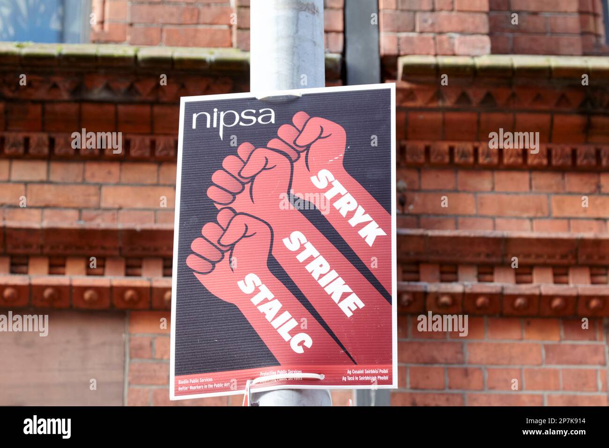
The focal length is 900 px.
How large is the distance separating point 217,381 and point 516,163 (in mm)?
3093

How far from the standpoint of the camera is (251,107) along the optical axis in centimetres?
351

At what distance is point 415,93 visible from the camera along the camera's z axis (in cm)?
568

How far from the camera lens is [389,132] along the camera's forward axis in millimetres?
3484

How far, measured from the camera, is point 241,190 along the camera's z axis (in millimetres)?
3445

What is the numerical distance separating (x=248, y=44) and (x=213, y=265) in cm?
269

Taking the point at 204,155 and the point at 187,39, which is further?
the point at 187,39

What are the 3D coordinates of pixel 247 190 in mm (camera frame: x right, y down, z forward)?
(-221, -131, 3447)

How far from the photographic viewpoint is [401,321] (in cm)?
537

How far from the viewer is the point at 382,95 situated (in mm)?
3523

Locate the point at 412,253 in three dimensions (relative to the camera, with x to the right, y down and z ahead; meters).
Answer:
(0.65, 0.18, 5.43)

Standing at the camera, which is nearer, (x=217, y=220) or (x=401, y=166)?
(x=217, y=220)

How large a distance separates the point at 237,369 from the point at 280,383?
177 mm

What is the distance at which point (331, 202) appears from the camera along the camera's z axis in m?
3.38

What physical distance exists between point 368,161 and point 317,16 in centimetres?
69

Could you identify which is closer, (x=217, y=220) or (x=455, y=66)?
(x=217, y=220)

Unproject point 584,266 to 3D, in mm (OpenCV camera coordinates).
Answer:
(1718, 263, 5488)

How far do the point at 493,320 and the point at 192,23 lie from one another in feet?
8.94

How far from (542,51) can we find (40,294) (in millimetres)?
3626

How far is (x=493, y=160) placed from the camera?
5.67 m

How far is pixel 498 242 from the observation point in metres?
5.44
